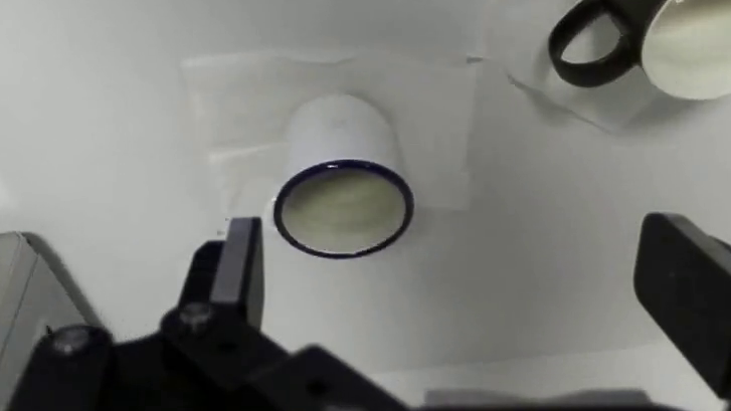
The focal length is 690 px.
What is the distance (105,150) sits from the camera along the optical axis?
0.50 metres

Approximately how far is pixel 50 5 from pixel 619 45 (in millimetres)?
340

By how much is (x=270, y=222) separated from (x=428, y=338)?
233 millimetres

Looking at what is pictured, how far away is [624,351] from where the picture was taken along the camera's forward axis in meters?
0.76

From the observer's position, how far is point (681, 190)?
0.58m

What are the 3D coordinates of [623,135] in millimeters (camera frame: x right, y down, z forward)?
(193, -54, 532)

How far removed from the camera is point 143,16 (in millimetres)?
424

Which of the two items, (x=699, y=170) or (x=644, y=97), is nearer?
(x=644, y=97)

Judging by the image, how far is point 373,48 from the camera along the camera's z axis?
0.45 metres

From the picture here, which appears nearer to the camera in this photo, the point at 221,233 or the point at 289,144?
the point at 289,144

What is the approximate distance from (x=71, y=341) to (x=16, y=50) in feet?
1.29

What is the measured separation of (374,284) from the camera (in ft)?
2.11

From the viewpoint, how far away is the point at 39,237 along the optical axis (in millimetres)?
567

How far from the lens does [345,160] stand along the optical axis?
423 millimetres

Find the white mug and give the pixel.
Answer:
(343, 172)

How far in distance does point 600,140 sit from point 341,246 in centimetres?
21.6

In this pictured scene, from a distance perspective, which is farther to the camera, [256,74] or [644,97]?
[644,97]

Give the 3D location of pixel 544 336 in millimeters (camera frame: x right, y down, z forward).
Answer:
(179, 131, 726)
